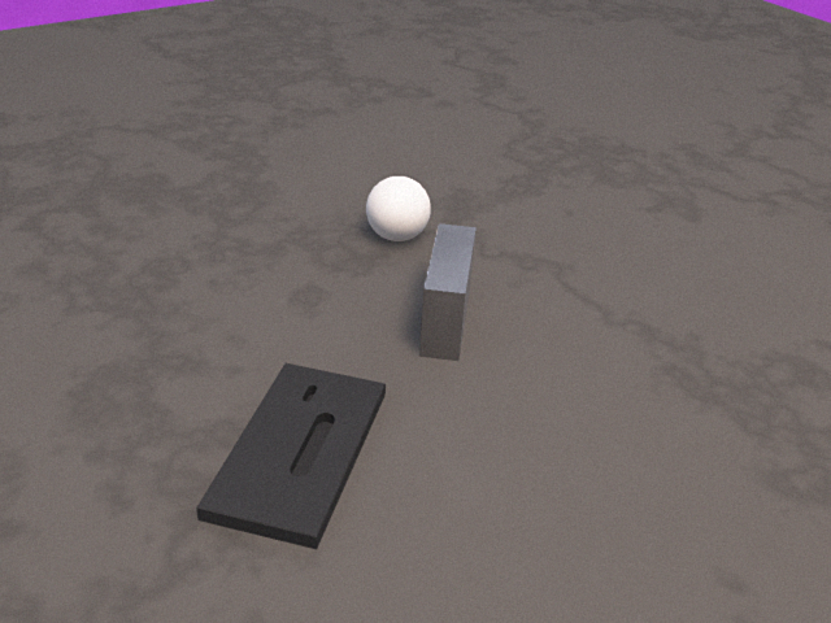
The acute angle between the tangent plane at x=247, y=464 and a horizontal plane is 0°.
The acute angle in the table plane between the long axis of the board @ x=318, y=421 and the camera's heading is 13°.
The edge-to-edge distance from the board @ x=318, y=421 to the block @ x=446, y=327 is 0.036 metres.
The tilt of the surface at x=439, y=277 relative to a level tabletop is 0°.
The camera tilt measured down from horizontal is 36°.
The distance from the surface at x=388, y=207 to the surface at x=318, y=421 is 0.164 metres.
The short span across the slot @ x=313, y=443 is 0.009 metres.
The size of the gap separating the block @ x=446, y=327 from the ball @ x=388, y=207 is 0.040 metres.
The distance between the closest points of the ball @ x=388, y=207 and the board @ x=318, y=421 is 0.127 metres.
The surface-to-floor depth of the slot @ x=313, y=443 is 0.006 metres.
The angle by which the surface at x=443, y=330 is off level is 90°.
